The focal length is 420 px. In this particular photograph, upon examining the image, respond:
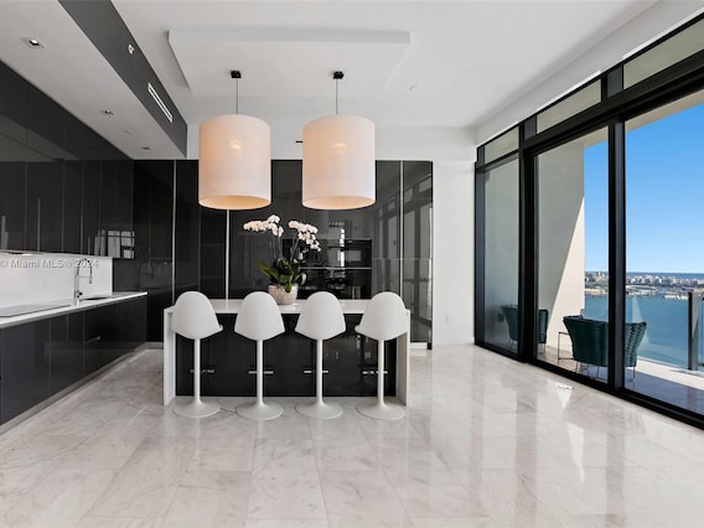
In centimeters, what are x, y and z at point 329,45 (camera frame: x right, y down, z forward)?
(-18, -173, 332)

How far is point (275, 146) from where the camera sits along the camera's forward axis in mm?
5620

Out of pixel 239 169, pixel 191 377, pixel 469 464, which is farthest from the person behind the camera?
pixel 191 377

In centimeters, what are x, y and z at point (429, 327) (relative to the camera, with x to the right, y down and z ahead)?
(108, 90, 594)

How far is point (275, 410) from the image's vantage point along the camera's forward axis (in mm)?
3196

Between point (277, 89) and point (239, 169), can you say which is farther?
point (277, 89)

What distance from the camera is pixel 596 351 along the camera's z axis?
3.98 m

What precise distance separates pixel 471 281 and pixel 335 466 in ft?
14.0

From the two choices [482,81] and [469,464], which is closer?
[469,464]

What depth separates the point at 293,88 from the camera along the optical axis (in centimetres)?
408

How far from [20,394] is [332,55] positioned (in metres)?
3.41

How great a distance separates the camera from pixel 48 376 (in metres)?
3.10

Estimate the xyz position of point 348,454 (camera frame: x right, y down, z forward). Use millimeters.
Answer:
(-21, 1139, 2515)

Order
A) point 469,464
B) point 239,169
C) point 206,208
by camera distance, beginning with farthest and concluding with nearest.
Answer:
1. point 206,208
2. point 239,169
3. point 469,464

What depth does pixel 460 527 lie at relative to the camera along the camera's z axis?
1.83m

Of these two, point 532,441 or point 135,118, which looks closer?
point 532,441

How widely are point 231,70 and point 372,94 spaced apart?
1.40 meters

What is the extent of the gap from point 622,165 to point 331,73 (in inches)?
105

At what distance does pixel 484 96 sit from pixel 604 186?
5.61 feet

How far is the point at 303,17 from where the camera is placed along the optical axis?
3.17 metres

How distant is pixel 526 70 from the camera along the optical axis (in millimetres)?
4243

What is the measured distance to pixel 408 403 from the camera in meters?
3.44

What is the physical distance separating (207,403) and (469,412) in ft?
6.78
